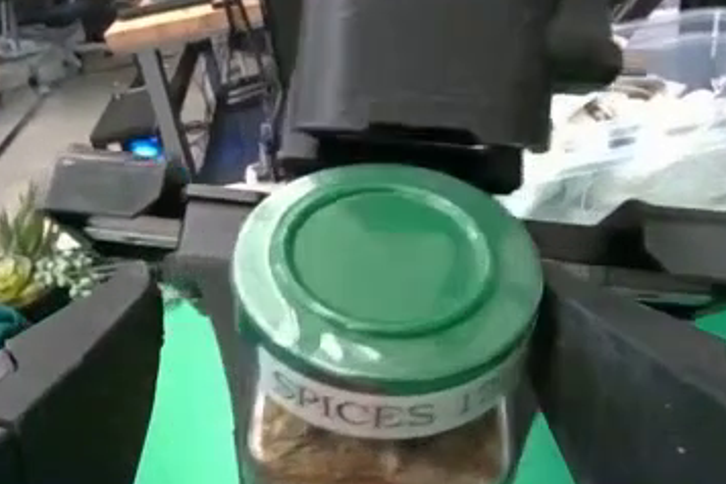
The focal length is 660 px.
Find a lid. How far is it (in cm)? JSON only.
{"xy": [386, 270], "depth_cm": 9.6}
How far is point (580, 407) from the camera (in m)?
0.087
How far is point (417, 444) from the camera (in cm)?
9.8
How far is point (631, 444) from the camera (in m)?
0.077
